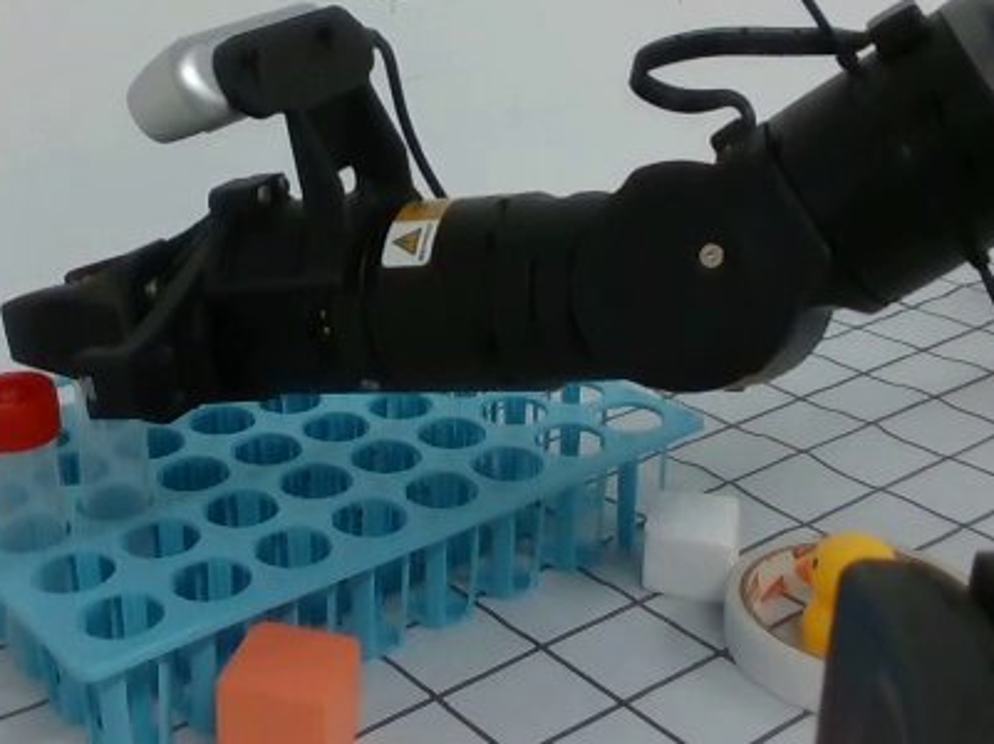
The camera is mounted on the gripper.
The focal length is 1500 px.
Q1. In image terms, which way, left or right, should the gripper shift to go from the white cube seen at (690, 544) over to the standing tube?
A1. Left.

Q2. Someone behind the camera is looking at the standing tube. Which way should they turn their head to see the white cube seen at (690, 544), right or left?
A2. Right.

